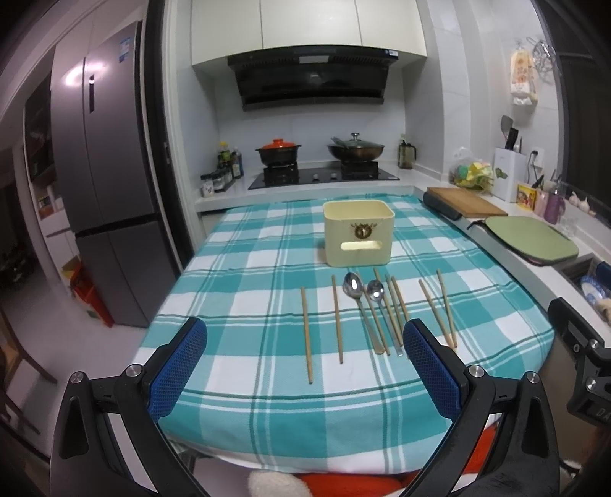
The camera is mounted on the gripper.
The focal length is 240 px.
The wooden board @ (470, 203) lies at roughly 68.4 centimeters from the camera.
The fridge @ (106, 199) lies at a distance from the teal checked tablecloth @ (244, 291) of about 104.1 centimeters.
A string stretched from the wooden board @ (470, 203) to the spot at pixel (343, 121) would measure 99.1 centimeters.
